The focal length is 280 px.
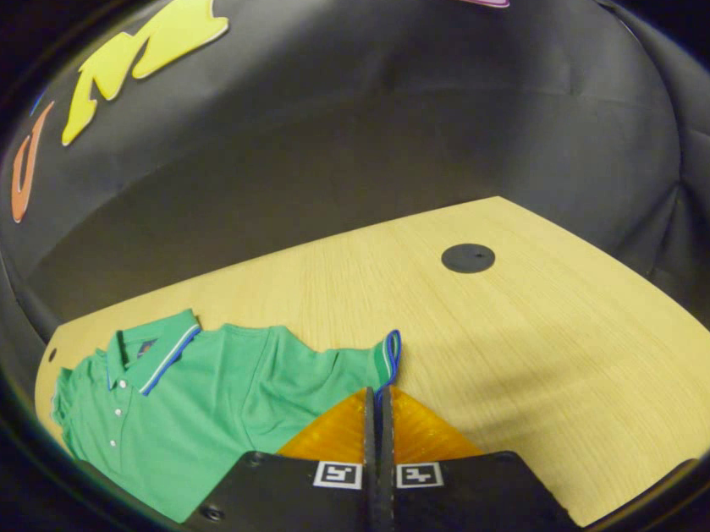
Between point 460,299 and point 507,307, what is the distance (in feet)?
0.129

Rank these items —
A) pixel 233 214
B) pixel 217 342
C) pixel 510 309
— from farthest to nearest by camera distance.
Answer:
pixel 233 214 → pixel 217 342 → pixel 510 309

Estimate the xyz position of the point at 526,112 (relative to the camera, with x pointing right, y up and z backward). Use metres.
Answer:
(0.216, 0.232, -0.245)

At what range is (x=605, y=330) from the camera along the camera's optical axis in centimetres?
13.0

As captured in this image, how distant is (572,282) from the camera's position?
0.182 meters

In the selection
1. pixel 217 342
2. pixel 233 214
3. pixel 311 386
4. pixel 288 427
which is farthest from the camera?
pixel 233 214

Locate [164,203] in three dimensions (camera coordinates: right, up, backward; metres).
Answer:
(-0.251, 0.093, -0.279)

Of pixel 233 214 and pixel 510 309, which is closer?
pixel 510 309

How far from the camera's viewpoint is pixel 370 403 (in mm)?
118

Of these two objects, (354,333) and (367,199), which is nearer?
(354,333)

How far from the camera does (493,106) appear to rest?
248mm

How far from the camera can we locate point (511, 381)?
131mm

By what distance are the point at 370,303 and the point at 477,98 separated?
0.978ft

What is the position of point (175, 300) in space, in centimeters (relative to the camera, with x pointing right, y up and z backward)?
(-26.2, -5.4, -32.7)

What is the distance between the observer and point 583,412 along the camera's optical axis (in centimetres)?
9.1

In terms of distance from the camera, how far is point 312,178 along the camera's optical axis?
1.000ft

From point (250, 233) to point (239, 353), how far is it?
19.8 centimetres

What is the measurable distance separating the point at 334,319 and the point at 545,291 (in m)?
0.182

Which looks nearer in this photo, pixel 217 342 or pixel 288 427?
pixel 288 427

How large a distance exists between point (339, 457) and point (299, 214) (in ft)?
1.022

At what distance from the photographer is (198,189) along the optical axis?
281 mm

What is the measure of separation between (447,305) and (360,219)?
7.81 inches

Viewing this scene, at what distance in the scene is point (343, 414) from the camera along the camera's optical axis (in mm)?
106
